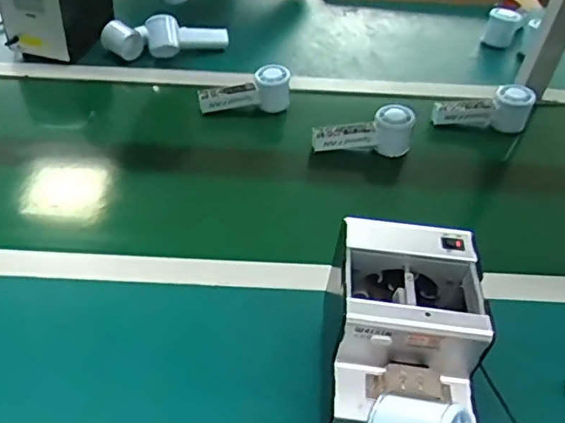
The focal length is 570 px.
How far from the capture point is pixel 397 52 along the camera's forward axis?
111.9 cm

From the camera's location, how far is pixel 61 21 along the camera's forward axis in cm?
93.3

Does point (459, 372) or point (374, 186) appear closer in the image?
point (459, 372)

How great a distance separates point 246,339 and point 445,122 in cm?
52.5

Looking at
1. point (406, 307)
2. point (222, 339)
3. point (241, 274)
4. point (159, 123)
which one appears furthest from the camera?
point (159, 123)

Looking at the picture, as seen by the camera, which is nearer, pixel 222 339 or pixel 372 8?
pixel 222 339

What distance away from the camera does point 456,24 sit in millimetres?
1208

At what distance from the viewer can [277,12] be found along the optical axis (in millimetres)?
1278

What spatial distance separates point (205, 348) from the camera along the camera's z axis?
622mm

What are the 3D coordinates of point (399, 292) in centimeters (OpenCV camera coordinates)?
(11.1, 7.7, 54.8)

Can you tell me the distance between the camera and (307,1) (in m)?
1.227

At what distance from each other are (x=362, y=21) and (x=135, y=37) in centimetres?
46.9

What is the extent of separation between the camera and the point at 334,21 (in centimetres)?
118.5

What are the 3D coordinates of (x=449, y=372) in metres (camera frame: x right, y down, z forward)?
(0.148, 0.145, 0.519)

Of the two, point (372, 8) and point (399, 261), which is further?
point (372, 8)

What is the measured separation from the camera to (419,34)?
1.210 meters

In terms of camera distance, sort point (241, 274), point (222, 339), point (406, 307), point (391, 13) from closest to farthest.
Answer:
point (406, 307) → point (222, 339) → point (241, 274) → point (391, 13)

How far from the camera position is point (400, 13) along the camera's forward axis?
122.1 centimetres

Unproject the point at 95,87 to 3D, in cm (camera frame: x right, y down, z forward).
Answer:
(-33.1, -21.9, 98.1)

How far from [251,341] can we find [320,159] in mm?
357

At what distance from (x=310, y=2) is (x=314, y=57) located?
23.1cm

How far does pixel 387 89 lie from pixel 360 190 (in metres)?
0.214

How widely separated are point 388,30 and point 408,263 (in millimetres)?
759
